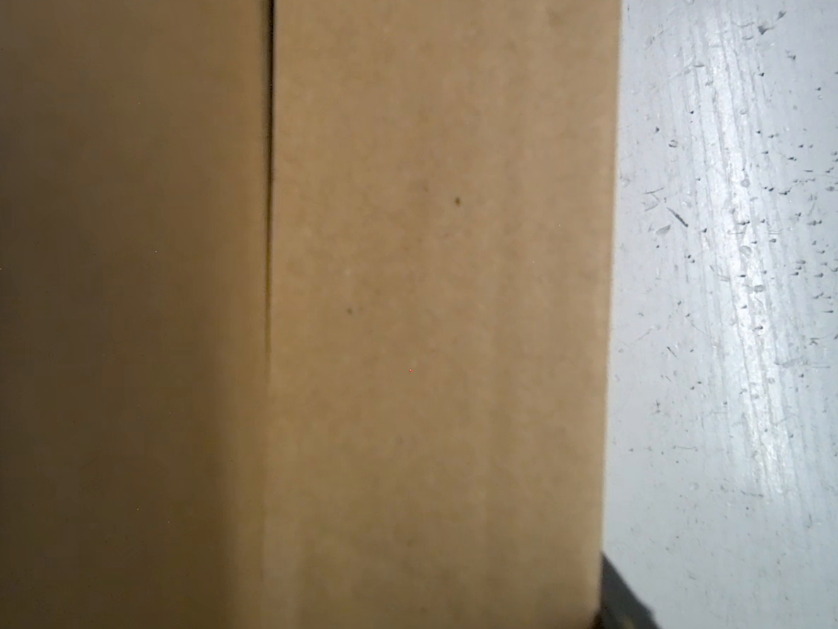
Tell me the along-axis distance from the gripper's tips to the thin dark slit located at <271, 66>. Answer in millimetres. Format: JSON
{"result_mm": 9}

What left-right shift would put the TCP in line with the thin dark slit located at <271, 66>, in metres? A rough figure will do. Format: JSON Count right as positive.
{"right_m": -0.02}

